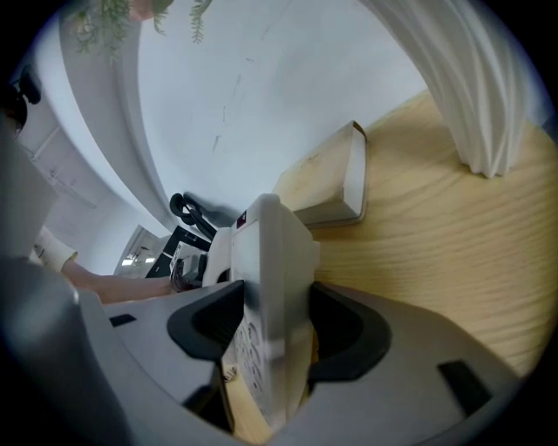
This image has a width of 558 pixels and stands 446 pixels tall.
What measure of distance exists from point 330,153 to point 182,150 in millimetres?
503

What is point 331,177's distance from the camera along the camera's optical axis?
13.6 cm

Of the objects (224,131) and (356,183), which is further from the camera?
(224,131)

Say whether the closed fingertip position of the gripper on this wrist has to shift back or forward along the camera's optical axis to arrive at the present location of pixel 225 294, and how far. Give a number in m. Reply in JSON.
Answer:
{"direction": "back", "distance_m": 0.037}

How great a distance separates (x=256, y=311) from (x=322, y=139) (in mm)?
295

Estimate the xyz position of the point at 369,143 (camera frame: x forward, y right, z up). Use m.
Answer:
(0.162, 0.139, 0.118)

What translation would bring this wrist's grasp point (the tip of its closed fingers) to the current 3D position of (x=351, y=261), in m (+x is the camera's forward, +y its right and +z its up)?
(0.008, 0.078, 0.013)

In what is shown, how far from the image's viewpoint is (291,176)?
246mm

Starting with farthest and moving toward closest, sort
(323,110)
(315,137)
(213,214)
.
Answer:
(213,214) > (315,137) > (323,110)

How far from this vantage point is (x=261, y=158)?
332 millimetres

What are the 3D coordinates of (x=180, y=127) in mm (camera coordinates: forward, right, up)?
(298, -298, 284)

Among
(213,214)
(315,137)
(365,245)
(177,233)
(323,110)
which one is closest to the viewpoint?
(365,245)

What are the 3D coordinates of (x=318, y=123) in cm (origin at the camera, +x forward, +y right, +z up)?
(21.2, 7.6, 18.5)

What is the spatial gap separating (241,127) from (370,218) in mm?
319

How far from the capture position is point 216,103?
0.222 meters

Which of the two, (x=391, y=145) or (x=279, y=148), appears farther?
(x=279, y=148)

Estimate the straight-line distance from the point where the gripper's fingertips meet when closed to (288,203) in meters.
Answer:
0.120

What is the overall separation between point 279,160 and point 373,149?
22.4 cm

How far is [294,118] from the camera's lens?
0.220m

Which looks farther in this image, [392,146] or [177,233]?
[177,233]

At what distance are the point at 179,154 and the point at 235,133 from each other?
309 mm

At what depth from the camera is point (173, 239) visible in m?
1.258

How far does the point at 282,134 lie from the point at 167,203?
1352mm

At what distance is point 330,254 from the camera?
139mm

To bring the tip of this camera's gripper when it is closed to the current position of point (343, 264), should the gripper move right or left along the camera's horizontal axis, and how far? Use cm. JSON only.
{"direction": "right", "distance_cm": 7.2}

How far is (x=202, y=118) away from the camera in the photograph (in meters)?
0.261

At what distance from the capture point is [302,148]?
27.0 centimetres
